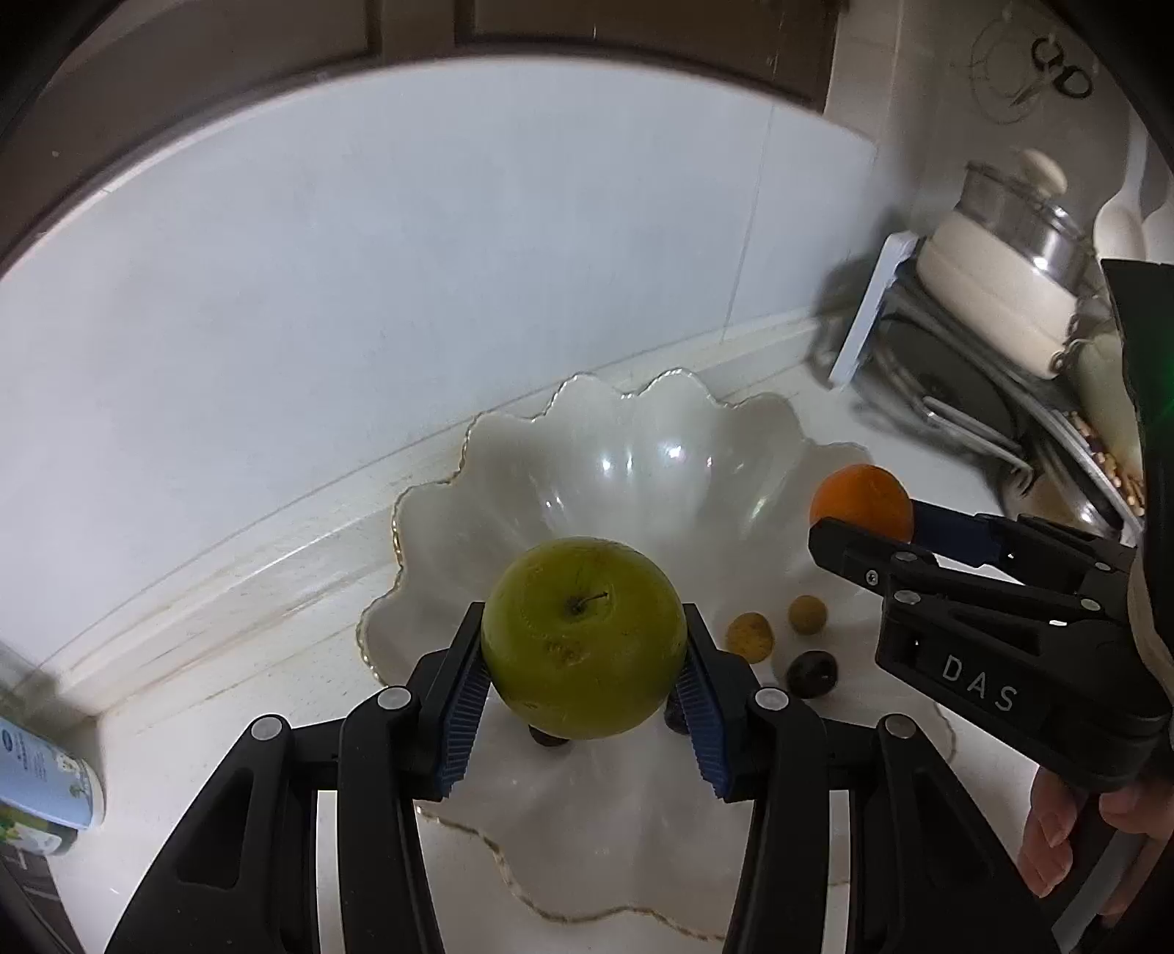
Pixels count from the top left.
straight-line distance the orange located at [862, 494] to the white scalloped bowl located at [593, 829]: 7.4 inches
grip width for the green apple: 1.8 inches
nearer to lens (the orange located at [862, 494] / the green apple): The green apple
